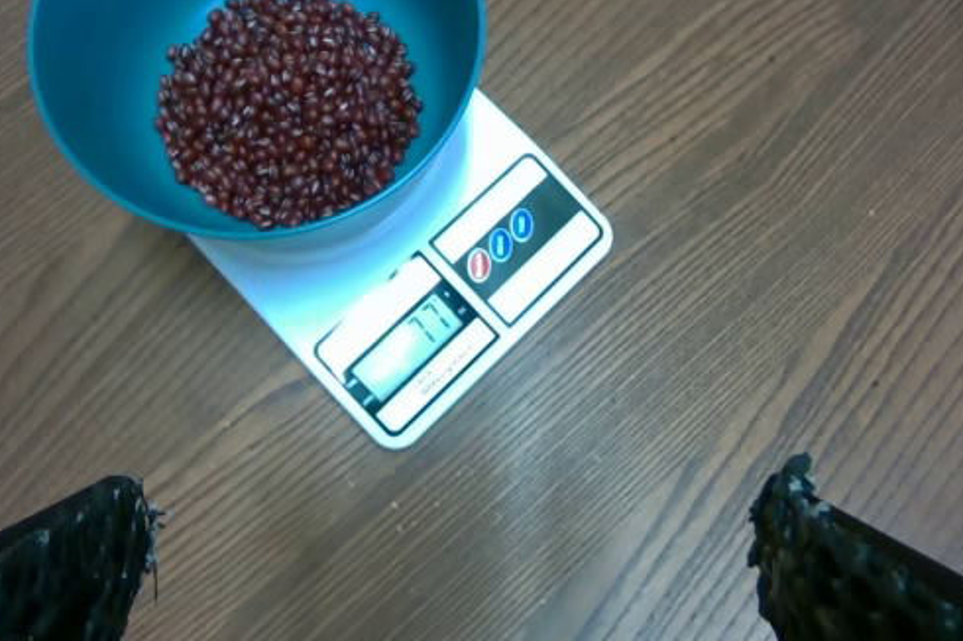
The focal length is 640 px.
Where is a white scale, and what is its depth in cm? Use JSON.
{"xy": [399, 295], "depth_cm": 29.8}
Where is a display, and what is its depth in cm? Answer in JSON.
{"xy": [425, 329], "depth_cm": 29.7}
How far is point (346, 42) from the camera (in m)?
0.292
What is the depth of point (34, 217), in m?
0.322
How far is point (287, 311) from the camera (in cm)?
29.4
